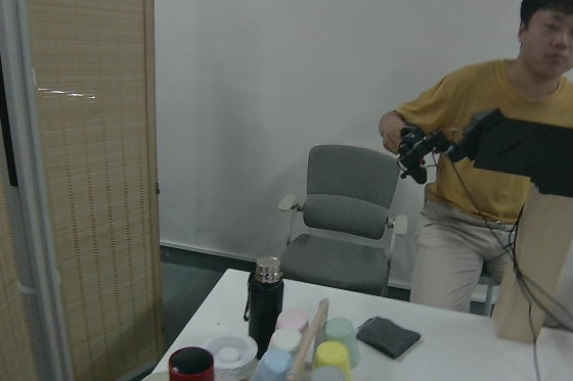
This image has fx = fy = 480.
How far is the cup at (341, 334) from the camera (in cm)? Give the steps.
Physical span ≈ 8.7 cm
Edge pixels: (328, 320), (358, 352)
Span in pixels = √((358 - 328)² + (352 - 320)²) = 44 px
Distance = focal length × physical span / span in pixels = 480 × 8.7 / 44 = 94.9 cm
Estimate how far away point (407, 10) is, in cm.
221.4
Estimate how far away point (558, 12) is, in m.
1.168
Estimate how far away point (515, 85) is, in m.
1.327
